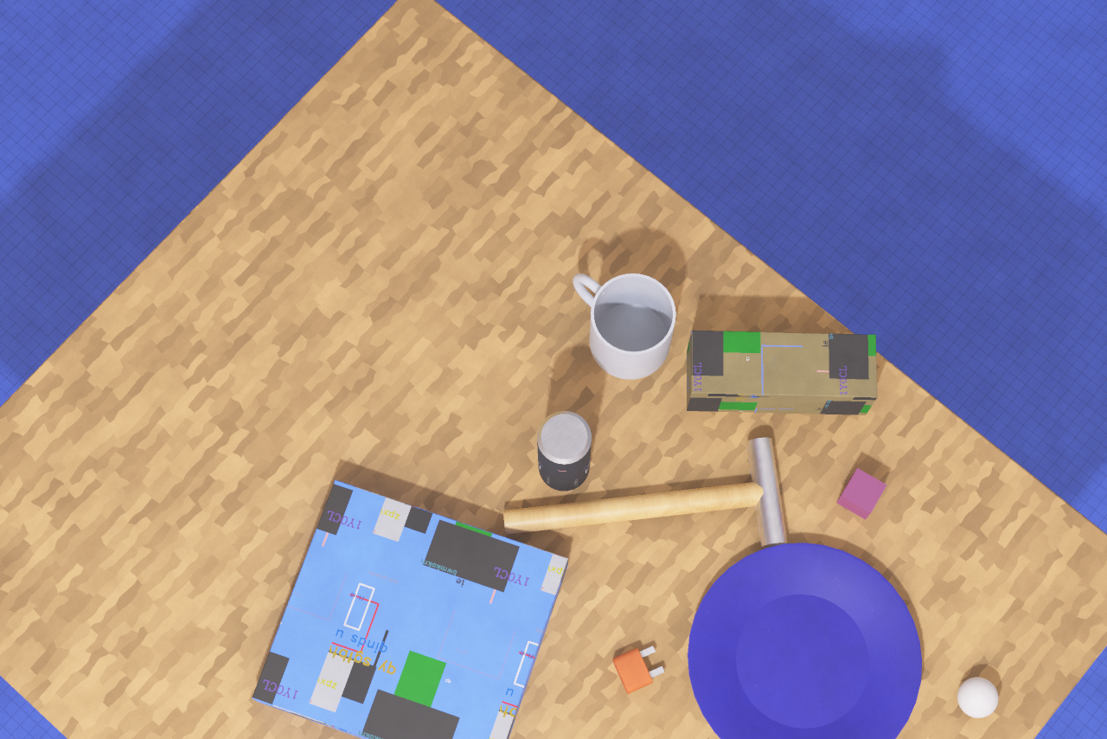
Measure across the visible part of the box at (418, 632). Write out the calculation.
Real size ~ 25.0 cm
Endpoints: (293, 589), (531, 671)
Size in pixels = sqrt((531 - 293)**2 + (671 - 589)**2) = 252 px
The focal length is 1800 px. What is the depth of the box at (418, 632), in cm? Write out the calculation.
Distance from the camera = focal length * real size / size in pixels = 1800 * 25.0 / 252 = 178.6 cm
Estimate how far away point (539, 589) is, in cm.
179.4
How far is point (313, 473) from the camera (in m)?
1.872
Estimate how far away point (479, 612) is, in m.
1.788
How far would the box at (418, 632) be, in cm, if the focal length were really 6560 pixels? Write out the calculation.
Distance from the camera = focal length * real size / size in pixels = 6560 * 25.0 / 252 = 650.8 cm
